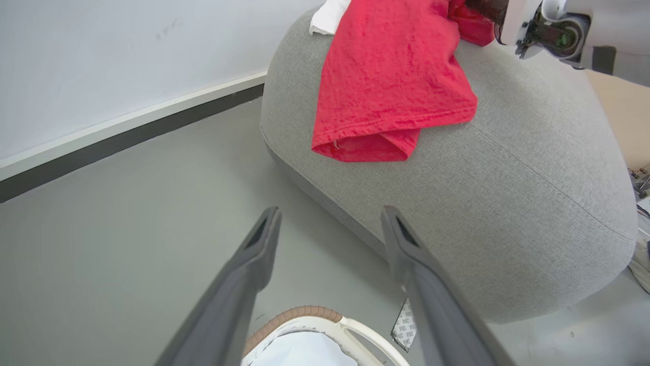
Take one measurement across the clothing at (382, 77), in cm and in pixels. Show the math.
True size ≈ 17.6 cm
Edges: (322, 69), (471, 90)
Apparent size = √((471 − 322)² + (90 − 69)²) = 150 px
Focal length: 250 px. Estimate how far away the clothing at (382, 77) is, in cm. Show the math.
Depth = focal length × true size ÷ apparent size = 250 × 17.6 ÷ 150 = 29.3 cm
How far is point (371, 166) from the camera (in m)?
0.340
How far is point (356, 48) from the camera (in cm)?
29.2
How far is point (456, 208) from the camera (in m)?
0.304
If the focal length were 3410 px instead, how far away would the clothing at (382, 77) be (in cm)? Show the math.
Depth = focal length × true size ÷ apparent size = 3410 × 17.6 ÷ 150 = 400.1 cm
